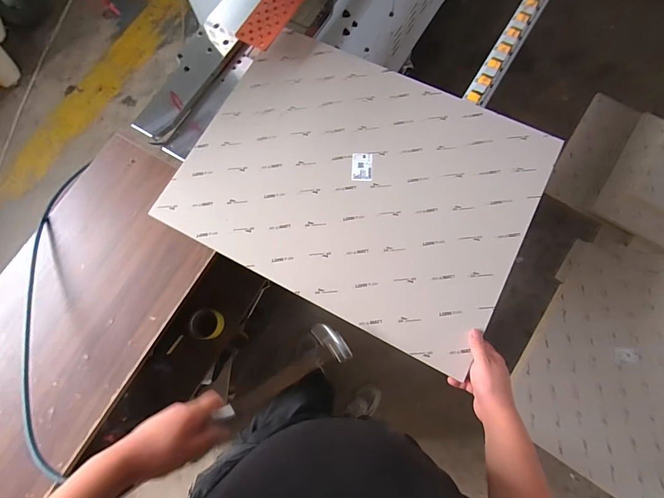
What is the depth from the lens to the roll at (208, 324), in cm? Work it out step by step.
Edge pixels: (188, 324), (225, 324)
Real span across the view ≈ 11.1 cm
Span in pixels = 225 - 188 = 37 px
Focal length ≈ 340 px
Distance = focal length * real span / span in pixels = 340 * 11.1 / 37 = 102.0 cm
